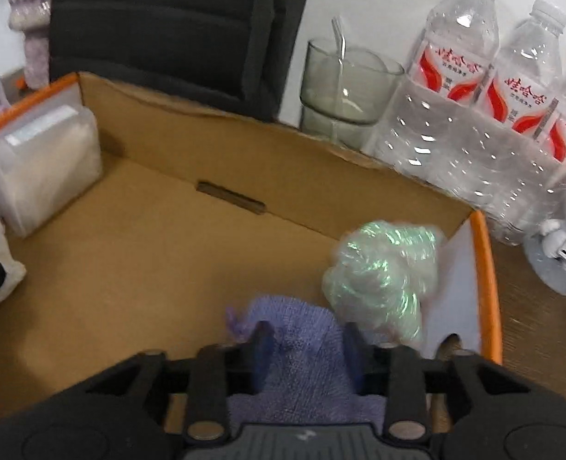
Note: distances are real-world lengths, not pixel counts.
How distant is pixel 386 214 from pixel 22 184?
0.24m

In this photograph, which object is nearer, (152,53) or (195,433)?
(195,433)

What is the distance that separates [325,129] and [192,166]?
0.383 ft

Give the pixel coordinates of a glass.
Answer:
(348, 87)

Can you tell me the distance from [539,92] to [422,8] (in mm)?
125

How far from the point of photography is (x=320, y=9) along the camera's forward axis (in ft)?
0.91

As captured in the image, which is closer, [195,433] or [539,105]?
[195,433]

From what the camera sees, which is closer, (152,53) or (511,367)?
(511,367)

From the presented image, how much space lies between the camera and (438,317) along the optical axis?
177mm

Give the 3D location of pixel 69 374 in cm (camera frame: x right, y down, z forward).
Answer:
(-11.4, 7.3, 14.4)

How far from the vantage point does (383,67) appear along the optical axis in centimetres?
28.6

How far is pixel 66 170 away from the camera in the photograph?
20.4 centimetres

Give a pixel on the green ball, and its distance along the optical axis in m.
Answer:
(381,276), 0.168 m

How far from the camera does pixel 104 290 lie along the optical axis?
0.599ft

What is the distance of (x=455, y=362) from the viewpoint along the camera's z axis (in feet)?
0.25

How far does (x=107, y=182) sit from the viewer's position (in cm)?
24.2

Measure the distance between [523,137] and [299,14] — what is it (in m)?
0.23

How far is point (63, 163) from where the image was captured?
0.20 m

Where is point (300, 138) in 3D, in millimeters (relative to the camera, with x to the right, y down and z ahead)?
(10, -55, 203)

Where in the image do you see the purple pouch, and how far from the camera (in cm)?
[302,359], 14.7 cm
